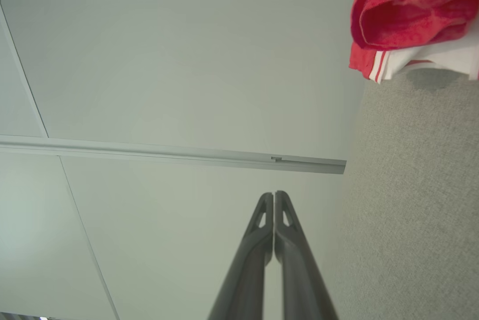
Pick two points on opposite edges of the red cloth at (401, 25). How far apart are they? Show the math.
Real size ~ 7.0 cm
Edges: (351, 25), (468, 25)
Apparent size = 468 - 351 = 117 px
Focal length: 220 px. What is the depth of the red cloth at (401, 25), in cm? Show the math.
Distance from the camera = focal length * real size / apparent size = 220 * 7.0 / 117 = 13.2 cm
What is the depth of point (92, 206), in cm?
82.7
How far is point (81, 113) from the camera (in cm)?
66.9
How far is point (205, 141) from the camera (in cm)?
70.2
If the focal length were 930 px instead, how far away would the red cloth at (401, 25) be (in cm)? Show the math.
Distance from the camera = focal length * real size / apparent size = 930 * 7.0 / 117 = 55.6 cm
